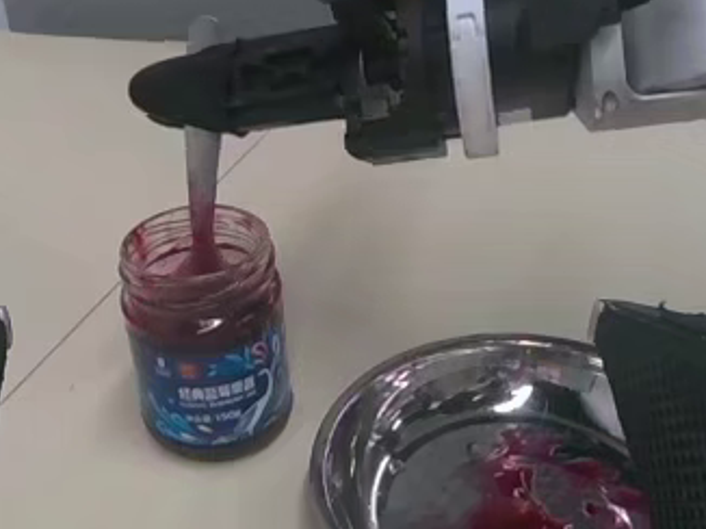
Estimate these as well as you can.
Query: what is distance of the spoon @ x=198, y=168 to the camera
Result: ~11.1 inches
Query: is point x=529, y=85 more distant from the lens than point x=512, y=417
Result: no
Query: Of point x=512, y=57 and point x=399, y=345, which lies nearer to the camera?
Result: point x=512, y=57
